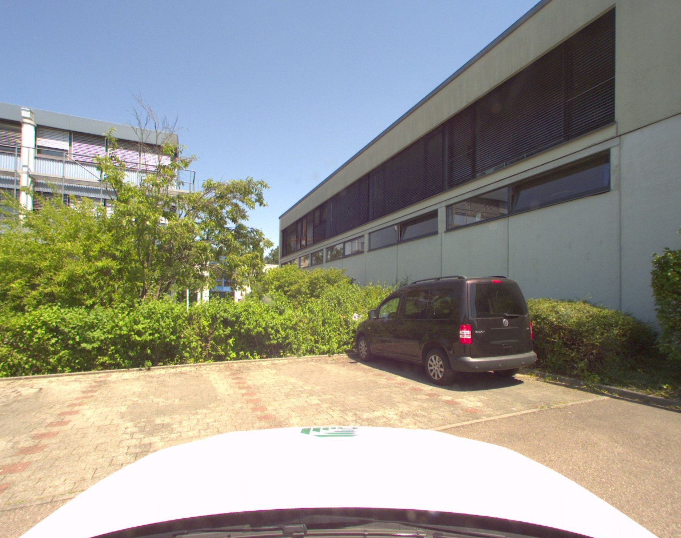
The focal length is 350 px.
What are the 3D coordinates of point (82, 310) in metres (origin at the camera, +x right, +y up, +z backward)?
(-5.49, -0.87, -7.17)

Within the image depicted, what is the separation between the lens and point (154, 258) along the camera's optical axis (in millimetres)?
9950

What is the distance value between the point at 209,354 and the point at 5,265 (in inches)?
197

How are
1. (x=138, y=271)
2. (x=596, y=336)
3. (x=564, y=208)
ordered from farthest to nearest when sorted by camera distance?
1. (x=564, y=208)
2. (x=138, y=271)
3. (x=596, y=336)

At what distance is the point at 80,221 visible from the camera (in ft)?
26.6

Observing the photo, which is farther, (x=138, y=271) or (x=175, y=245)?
(x=175, y=245)

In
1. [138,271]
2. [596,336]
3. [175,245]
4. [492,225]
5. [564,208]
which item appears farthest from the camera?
[492,225]

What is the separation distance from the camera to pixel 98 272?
7.91 meters

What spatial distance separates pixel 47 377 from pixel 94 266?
8.23 feet

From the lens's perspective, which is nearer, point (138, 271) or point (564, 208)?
point (138, 271)

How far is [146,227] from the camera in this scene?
8.04 metres

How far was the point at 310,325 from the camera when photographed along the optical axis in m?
9.34

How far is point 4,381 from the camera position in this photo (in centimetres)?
611

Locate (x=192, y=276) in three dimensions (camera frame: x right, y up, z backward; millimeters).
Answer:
(-4634, -253, -10759)

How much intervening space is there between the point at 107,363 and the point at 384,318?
600 centimetres

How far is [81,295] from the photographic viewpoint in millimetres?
7508

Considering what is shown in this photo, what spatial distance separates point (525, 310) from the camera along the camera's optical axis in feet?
20.8

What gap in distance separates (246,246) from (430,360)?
7855 mm

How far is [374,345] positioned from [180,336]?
4.45m

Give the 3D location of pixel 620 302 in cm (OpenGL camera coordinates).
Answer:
(613, -75, -804)

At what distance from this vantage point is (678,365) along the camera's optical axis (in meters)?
5.89

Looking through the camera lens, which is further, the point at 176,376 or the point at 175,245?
the point at 175,245

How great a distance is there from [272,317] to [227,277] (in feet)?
10.4
